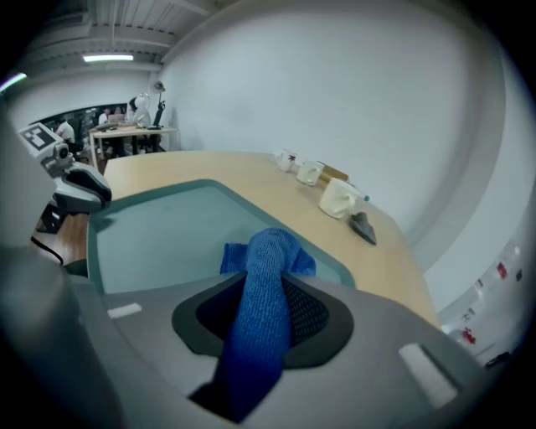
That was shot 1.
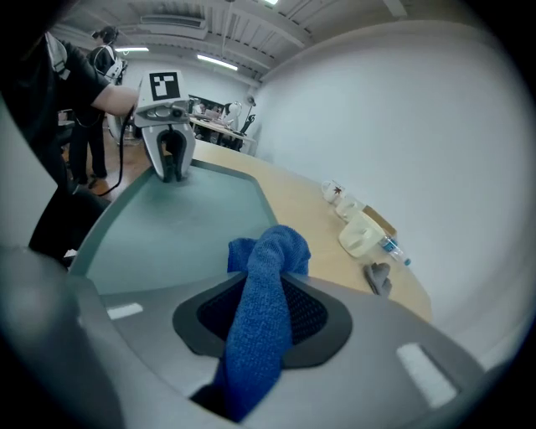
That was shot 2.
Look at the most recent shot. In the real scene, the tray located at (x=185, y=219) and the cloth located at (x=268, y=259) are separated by 129 mm, point to point.
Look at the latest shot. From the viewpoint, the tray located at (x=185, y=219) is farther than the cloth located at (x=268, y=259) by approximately 50 mm.
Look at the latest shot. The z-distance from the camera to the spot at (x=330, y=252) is 236 mm.
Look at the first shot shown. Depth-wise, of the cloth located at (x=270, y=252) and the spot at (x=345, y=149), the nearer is the cloth located at (x=270, y=252).
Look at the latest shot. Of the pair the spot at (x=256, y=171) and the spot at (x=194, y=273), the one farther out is the spot at (x=256, y=171).
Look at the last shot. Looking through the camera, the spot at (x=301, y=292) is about 68 mm away.
